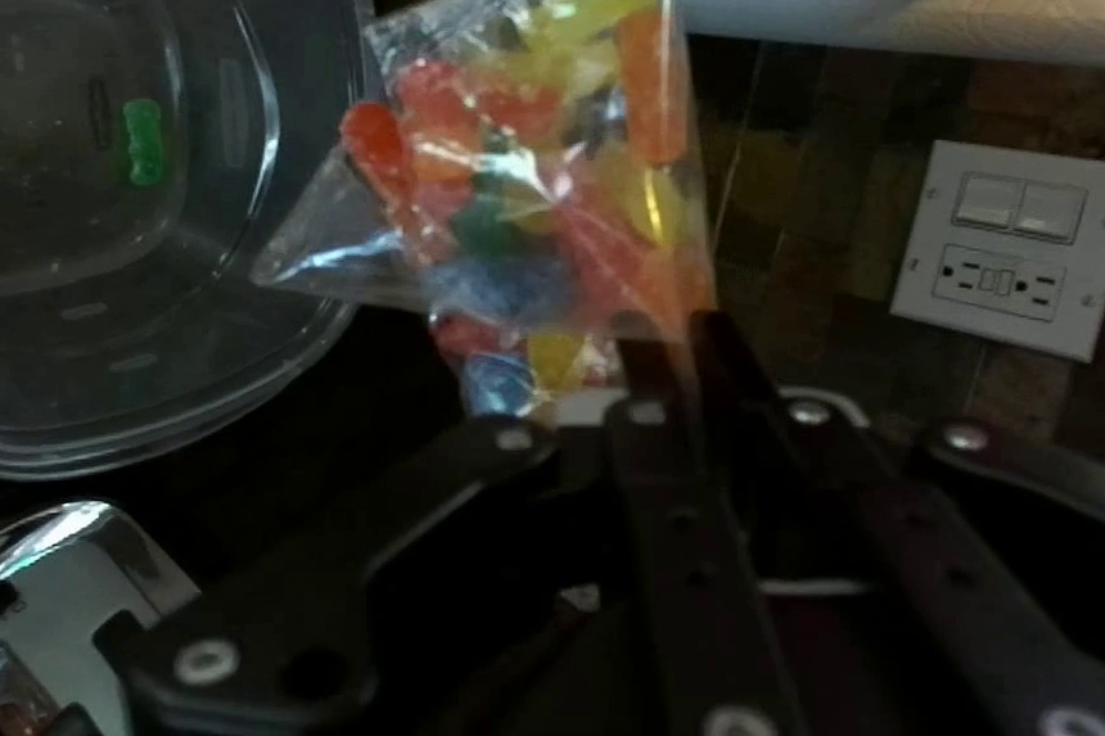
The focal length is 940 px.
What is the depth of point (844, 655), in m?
0.087
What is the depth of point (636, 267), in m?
0.165
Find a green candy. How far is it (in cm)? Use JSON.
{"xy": [144, 117], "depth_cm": 33.3}
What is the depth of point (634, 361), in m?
0.148
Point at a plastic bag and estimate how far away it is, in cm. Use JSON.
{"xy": [567, 249], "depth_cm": 16.9}
